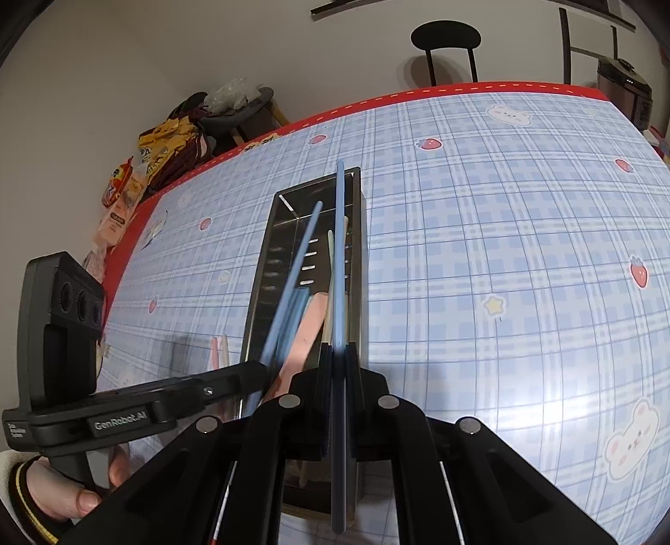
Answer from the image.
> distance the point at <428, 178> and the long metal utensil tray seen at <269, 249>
around 17.5 centimetres
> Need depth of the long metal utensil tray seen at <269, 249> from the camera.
around 23.9 centimetres
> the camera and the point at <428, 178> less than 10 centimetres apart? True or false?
false
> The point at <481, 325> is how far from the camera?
around 16.8 centimetres
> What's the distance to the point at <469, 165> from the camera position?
around 24.1 centimetres
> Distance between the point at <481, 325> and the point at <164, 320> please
around 38.5 centimetres
